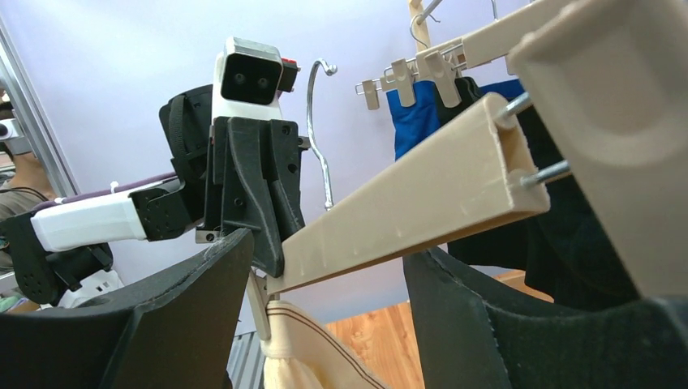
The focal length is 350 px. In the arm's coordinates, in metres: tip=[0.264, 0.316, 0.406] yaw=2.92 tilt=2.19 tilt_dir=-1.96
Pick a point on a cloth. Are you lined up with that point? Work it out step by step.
Cloth: at (311, 362)
Spot straight below the gripper: (326, 238)
Gap right in the image ≈ -0.038 m
Gap up in the image ≈ 0.057 m (as if seen from straight overhead; perspective puts the point's pixel below the landing spot)
Image right, in the arm's axes = (cos(yaw), sin(yaw)) = (cos(2.92), sin(2.92)) = (-0.976, 0.220)
Image up, in the arm's axes = (-sin(yaw), cos(yaw)) = (-0.220, -0.976)
Move = gap right × image right + gap up × image up = -0.038 × (-0.976, 0.220) + 0.057 × (-0.220, -0.976) = (0.025, -0.064) m
Target = tip + move = (0.264, 0.316) + (0.025, -0.064) = (0.289, 0.252) m
Length of the move = √(0.025² + (-0.064)²) = 0.069 m
Lined up (within 0.02 m)? 0.069 ≥ 0.02, so no
